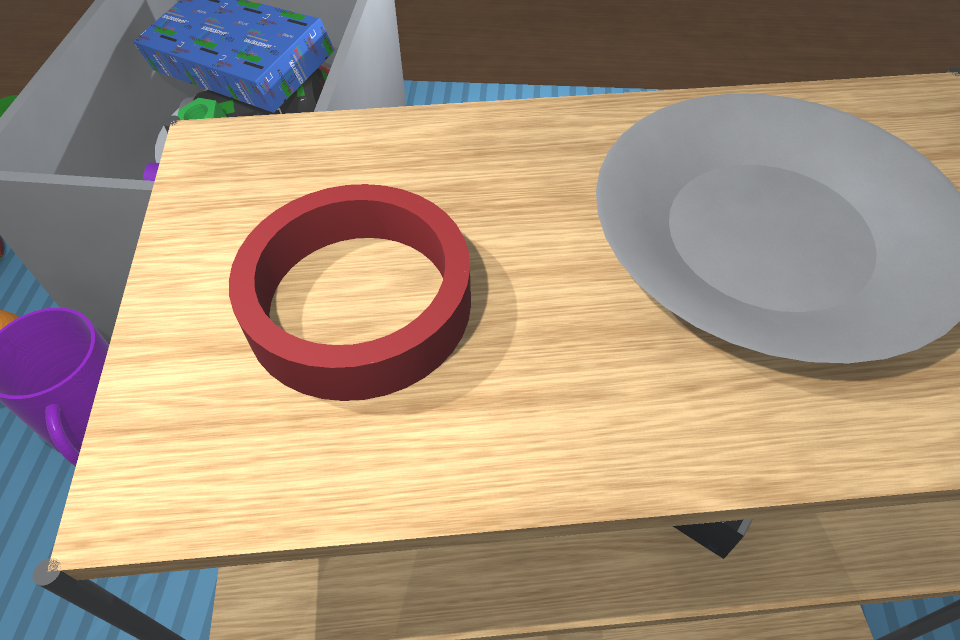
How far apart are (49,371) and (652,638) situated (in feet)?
1.857

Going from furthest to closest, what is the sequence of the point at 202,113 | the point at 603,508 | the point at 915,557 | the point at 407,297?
the point at 202,113 > the point at 915,557 > the point at 407,297 > the point at 603,508

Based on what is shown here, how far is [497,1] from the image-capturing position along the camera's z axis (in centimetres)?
221.2

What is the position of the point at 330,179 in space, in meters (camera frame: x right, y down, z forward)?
(-0.074, -0.070, 0.343)

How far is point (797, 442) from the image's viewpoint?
0.256 meters

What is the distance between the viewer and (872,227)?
1.030ft

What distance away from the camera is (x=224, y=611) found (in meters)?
0.376

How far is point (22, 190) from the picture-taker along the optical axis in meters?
0.520

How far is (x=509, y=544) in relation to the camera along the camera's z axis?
39.7 centimetres

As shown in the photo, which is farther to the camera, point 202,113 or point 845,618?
point 202,113

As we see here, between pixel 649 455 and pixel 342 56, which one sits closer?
pixel 649 455

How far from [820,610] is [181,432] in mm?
491

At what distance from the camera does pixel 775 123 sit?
13.51 inches

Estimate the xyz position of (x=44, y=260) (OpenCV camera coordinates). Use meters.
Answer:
(-0.370, -0.051, 0.588)

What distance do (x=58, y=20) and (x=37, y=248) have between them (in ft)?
6.738

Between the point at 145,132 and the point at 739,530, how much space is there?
2.299 feet

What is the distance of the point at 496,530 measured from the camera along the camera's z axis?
238 mm

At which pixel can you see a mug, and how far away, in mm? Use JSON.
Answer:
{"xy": [45, 363], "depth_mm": 622}
